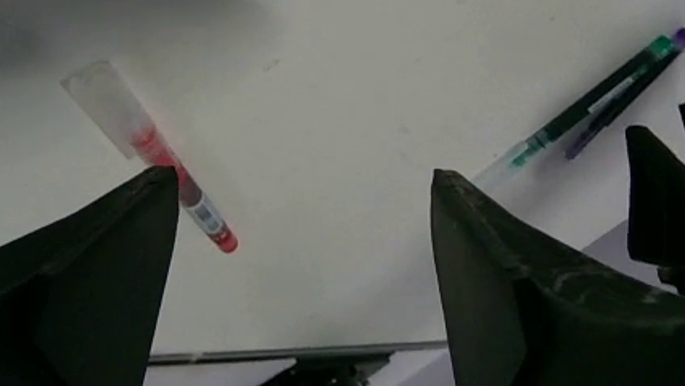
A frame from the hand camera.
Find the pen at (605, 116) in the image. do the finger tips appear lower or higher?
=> lower
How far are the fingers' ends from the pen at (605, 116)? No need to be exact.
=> 31 cm
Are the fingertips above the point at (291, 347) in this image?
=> yes
